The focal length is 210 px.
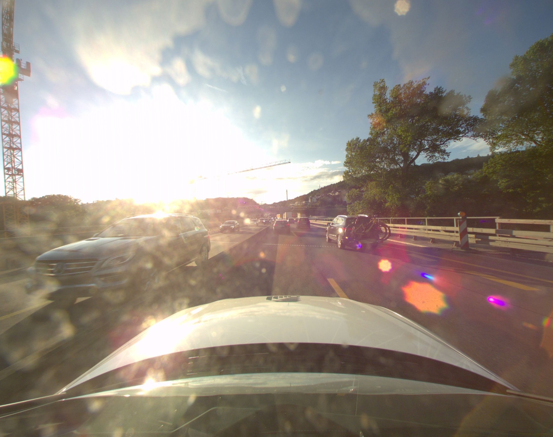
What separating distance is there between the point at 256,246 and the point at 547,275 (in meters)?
10.2

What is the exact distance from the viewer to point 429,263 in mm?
6424

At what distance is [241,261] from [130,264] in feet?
12.0

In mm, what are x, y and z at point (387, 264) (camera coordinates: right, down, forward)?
(3363, 1472, 6491)

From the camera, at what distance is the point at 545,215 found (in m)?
24.0

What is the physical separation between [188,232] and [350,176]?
40.0 metres

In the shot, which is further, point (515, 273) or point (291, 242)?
point (291, 242)

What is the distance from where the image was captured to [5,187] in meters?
38.7

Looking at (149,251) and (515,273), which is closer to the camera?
(149,251)

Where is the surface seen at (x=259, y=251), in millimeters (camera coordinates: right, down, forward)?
(-964, 1588, 9718)

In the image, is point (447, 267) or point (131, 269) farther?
point (447, 267)

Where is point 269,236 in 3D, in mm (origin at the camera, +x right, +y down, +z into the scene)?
(-905, 1625, 17338)

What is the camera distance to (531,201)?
84.7 feet

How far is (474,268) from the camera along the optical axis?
5687 mm

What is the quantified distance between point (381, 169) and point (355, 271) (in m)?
37.4

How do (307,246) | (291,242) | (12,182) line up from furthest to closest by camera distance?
(12,182)
(291,242)
(307,246)

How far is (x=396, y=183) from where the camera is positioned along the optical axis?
1512 inches

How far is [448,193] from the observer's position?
34.7 meters

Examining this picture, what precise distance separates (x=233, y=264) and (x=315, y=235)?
37.6ft

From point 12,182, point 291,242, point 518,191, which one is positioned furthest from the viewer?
point 12,182

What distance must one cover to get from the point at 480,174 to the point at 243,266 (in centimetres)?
7471

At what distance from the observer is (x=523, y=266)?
18.5ft

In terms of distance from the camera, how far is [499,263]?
240 inches
